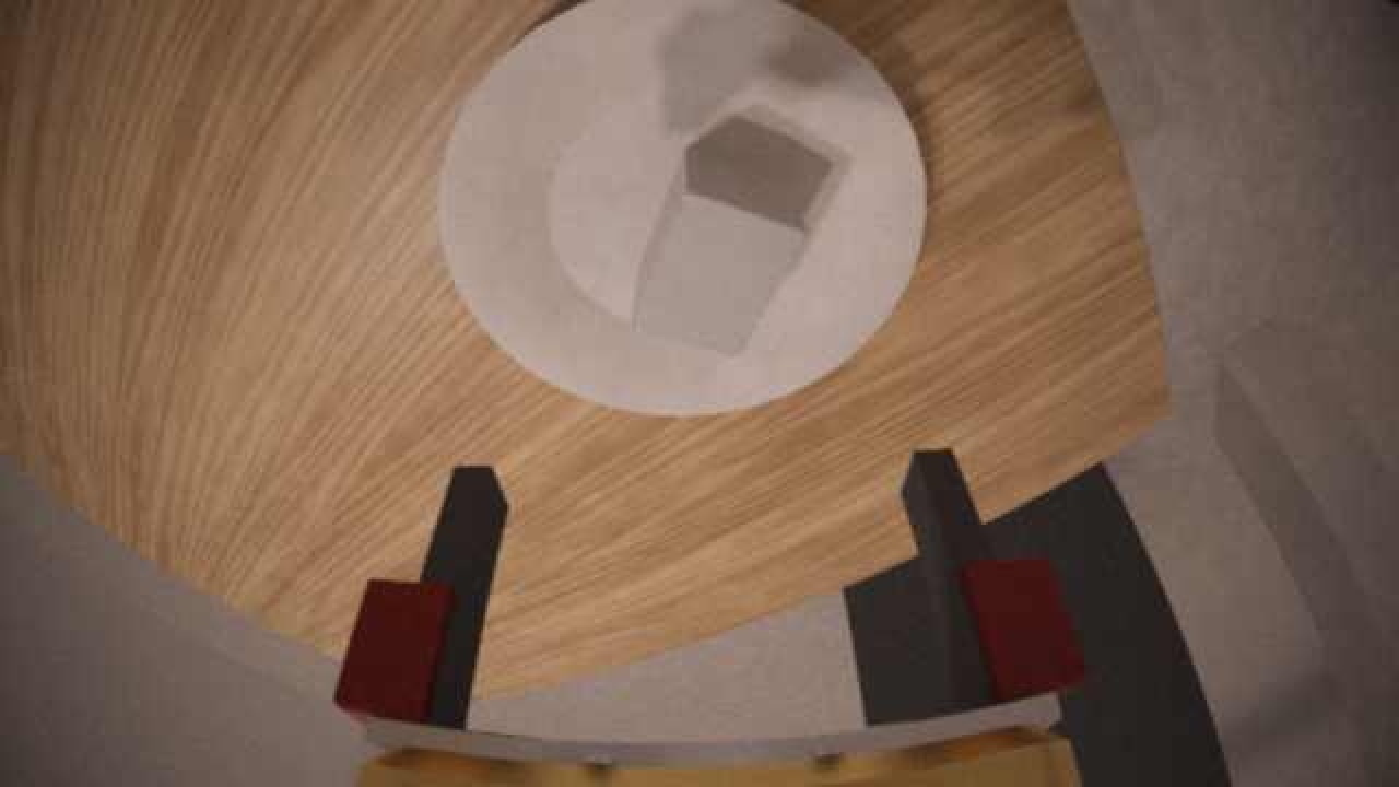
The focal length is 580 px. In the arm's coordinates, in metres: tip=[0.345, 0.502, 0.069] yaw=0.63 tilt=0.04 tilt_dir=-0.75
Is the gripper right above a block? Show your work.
Block: at (715, 254)
Going straight down, the gripper lands at: (694, 272)
Gap right in the image ≈ 0.008 m
Gap up in the image ≈ 0.007 m
Image right, in the arm's axes = (cos(yaw), sin(yaw)) = (cos(0.63), sin(0.63)) = (0.808, 0.589)
Image up, in the arm's axes = (-sin(yaw), cos(yaw)) = (-0.589, 0.808)
Move = gap right × image right + gap up × image up = 0.008 × (0.808, 0.589) + 0.007 × (-0.589, 0.808) = (0.002, 0.010) m
Goal = tip + move = (0.345, 0.502) + (0.002, 0.010) = (0.347, 0.512) m
Length of the move = √(0.002² + 0.010²) = 0.010 m
Lined up (within 0.02 m)? 0.010 < 0.02, so yes
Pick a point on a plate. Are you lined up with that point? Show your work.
Plate: at (608, 165)
Going straight down, the gripper lands at: (694, 272)
Gap right in the image ≈ -0.031 m
Gap up in the image ≈ 0.026 m
Image right, in the arm's axes = (cos(yaw), sin(yaw)) = (cos(0.63), sin(0.63)) = (0.808, 0.589)
Image up, in the arm's axes = (-sin(yaw), cos(yaw)) = (-0.589, 0.808)
Move = gap right × image right + gap up × image up = -0.031 × (0.808, 0.589) + 0.026 × (-0.589, 0.808) = (-0.040, 0.003) m
Goal = tip + move = (0.345, 0.502) + (-0.040, 0.003) = (0.305, 0.505) m
Length of the move = √((-0.040)² + 0.003²) = 0.040 m
Lined up (within 0.02 m)? 0.040 ≥ 0.02, so no
